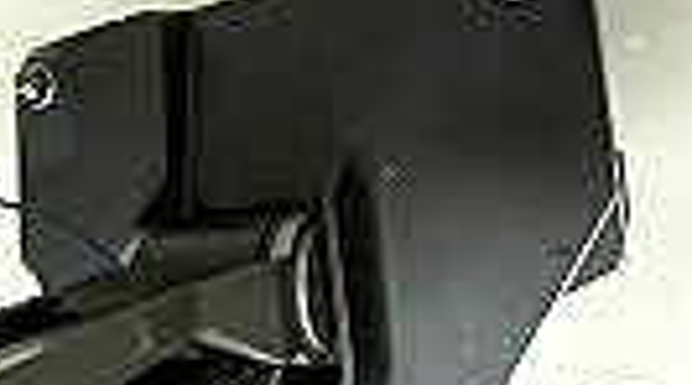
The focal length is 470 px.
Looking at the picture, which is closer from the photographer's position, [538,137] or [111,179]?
[538,137]

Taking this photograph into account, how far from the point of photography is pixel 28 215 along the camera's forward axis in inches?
22.43

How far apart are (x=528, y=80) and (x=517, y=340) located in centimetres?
21.2

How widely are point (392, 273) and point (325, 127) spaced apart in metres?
0.160

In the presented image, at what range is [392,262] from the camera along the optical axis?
0.405m

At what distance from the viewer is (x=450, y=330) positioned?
0.390m

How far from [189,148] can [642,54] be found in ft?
1.867

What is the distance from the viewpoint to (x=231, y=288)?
307 mm

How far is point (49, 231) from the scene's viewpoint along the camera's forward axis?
558mm

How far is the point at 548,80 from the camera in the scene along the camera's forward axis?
0.378 m

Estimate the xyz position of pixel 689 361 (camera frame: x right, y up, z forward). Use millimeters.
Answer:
(440, -217, 593)

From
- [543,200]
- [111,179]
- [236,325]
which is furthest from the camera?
[111,179]

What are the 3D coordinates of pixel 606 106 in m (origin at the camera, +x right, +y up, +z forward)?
(0.205, 0.068, 0.366)

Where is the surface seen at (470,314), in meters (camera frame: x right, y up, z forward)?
(0.103, -0.101, 0.387)

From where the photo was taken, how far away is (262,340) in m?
0.325

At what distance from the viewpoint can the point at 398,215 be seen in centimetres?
40.6

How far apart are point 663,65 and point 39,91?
0.761m

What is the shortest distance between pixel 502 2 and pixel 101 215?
465 mm

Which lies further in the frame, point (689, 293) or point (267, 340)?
point (689, 293)

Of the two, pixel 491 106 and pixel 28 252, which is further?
pixel 28 252

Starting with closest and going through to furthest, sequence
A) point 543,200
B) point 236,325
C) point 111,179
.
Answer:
1. point 236,325
2. point 543,200
3. point 111,179

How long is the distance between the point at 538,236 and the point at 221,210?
0.321 m

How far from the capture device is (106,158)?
1.740 feet
